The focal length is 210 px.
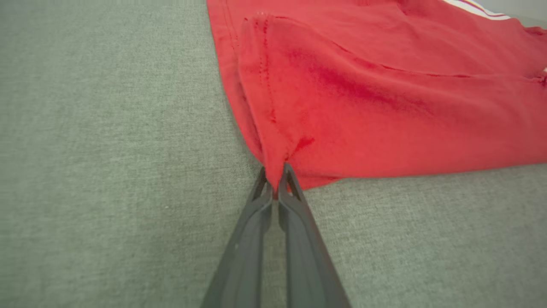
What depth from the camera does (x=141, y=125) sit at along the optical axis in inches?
4.41

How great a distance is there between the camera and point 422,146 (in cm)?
12.1

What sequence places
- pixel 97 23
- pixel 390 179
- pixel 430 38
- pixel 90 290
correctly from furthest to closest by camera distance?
pixel 430 38
pixel 97 23
pixel 390 179
pixel 90 290

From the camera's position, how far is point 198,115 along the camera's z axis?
4.64 inches

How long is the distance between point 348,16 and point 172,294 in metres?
0.24

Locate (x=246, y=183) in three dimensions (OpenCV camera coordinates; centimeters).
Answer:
(-1.2, 1.7, 10.2)

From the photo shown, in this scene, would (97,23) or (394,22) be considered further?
(394,22)

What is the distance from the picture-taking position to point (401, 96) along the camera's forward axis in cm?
13.0

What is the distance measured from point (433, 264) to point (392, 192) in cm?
3.7

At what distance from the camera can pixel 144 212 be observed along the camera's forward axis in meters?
0.09

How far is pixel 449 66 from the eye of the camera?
6.30 inches

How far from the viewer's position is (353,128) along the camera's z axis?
12.2cm

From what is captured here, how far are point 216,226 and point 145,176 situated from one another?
4.3 cm

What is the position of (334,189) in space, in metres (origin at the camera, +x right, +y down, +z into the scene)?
(0.032, 0.021, 0.106)

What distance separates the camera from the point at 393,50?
16.6 cm

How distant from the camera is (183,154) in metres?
0.11

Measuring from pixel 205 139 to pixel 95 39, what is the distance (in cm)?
12.2

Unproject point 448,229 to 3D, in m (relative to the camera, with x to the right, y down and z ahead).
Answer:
(0.092, 0.042, 0.104)

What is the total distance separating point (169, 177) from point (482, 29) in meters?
0.32

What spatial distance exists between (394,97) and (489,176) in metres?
0.08

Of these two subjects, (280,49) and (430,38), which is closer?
(280,49)

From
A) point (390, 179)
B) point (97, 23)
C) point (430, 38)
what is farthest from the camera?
point (430, 38)
